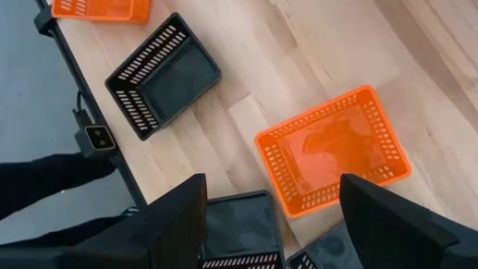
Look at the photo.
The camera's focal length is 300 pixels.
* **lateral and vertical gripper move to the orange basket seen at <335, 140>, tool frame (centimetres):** right: 10, then down: 10
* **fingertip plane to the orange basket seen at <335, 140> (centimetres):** 28
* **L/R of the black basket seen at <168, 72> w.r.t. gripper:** left
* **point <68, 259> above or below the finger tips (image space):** below
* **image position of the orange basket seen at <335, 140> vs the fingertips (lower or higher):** higher
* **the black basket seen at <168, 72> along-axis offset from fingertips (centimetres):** 39
